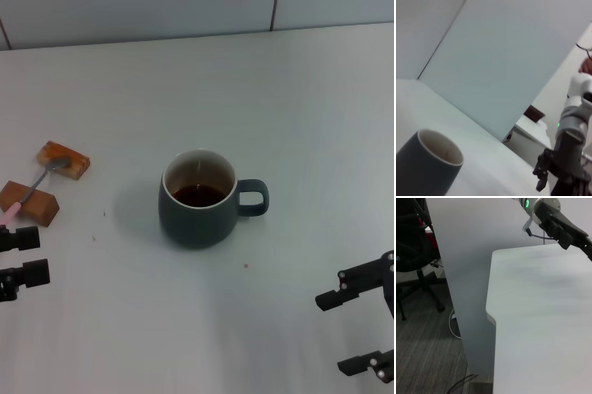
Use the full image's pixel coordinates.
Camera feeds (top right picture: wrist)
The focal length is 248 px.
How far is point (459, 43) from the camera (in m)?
0.897
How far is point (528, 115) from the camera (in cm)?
220.6
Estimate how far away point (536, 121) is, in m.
2.199
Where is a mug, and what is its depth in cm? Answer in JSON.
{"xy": [425, 167], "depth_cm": 31.3}
